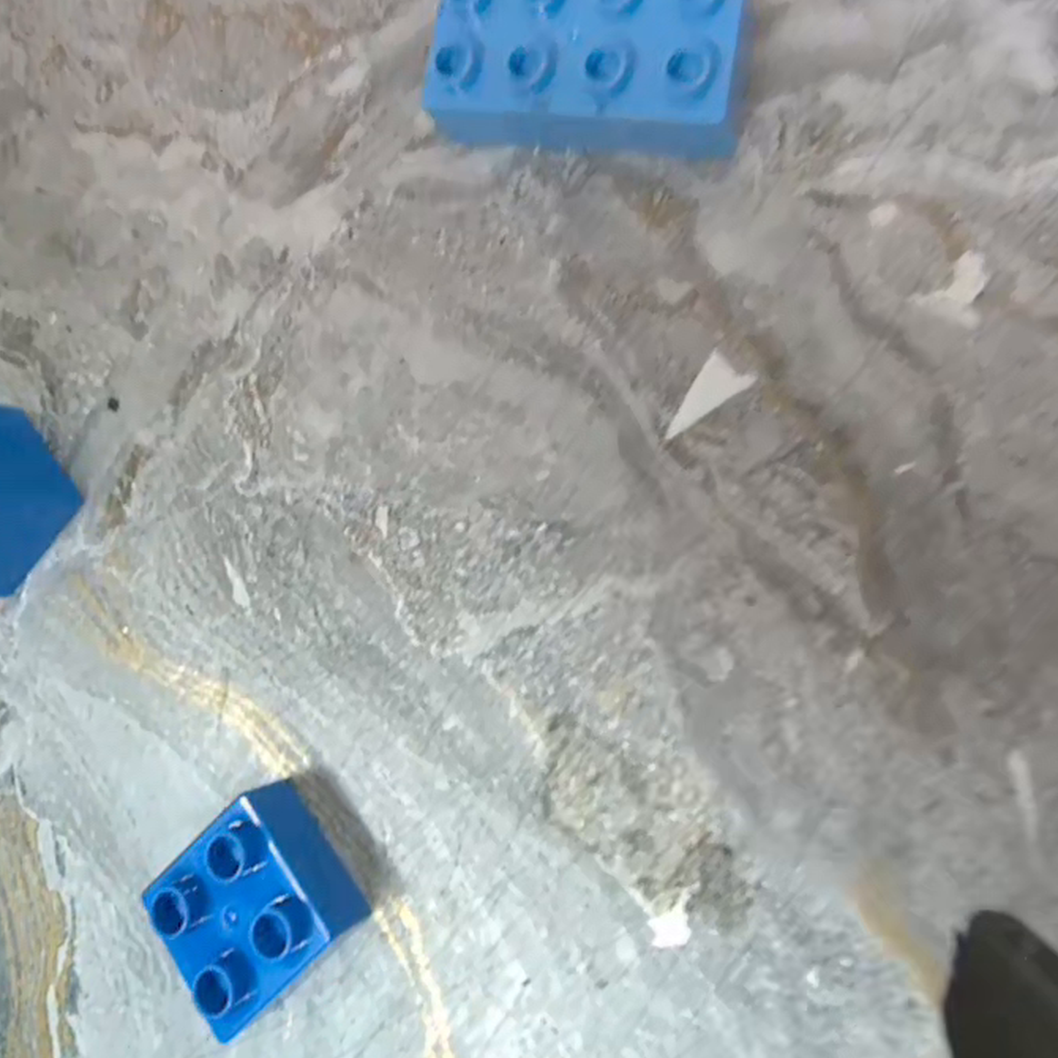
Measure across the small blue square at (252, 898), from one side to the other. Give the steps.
Actual size ≈ 3.3 cm
Edge pixels: (197, 837), (313, 966)
Apparent size = √((313 - 197)² + (966 - 837)²) = 173 px
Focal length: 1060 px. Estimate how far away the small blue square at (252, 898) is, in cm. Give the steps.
Depth = focal length × actual size / apparent size = 1060 × 3.3 / 173 = 20.2 cm
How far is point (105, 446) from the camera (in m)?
0.266
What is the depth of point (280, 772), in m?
0.234
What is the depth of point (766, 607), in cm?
20.5
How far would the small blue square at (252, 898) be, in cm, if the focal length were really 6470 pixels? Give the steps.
Depth = focal length × actual size / apparent size = 6470 × 3.3 / 173 = 123.4 cm
